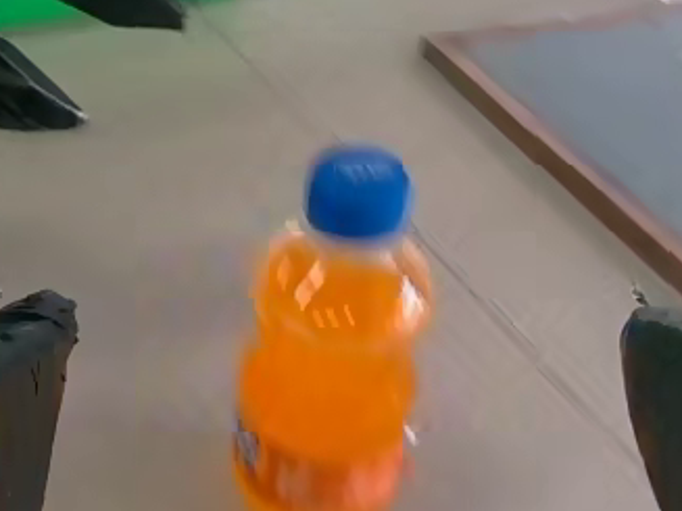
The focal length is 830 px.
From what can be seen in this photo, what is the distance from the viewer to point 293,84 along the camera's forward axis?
0.527 meters

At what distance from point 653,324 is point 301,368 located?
0.500ft

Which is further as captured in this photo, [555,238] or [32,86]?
[555,238]

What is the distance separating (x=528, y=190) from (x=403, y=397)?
245mm

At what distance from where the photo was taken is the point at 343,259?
0.726 feet

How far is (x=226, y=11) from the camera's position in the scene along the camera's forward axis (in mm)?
596

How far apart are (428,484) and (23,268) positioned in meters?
0.204

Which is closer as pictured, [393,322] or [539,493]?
[393,322]

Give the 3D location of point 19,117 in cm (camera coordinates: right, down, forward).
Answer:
(-10.1, -4.3, 25.1)

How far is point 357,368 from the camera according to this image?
0.233 metres

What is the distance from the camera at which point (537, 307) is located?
0.397 metres

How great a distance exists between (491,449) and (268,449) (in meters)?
0.114

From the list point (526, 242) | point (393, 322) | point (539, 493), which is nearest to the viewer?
point (393, 322)

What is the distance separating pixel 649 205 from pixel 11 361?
0.407 m

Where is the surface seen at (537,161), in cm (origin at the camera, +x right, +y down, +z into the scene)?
(11.2, -5.3, 48.4)

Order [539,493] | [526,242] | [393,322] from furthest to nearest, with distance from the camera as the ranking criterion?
[526,242], [539,493], [393,322]

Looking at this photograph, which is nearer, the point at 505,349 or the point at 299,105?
the point at 505,349

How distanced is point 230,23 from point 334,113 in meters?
0.132

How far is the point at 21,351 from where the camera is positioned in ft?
0.273

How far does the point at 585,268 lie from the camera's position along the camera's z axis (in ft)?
1.383

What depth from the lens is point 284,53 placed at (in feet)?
1.828

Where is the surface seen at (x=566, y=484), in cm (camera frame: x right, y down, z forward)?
(8.6, 8.8, 32.3)

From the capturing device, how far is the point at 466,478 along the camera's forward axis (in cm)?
31.9
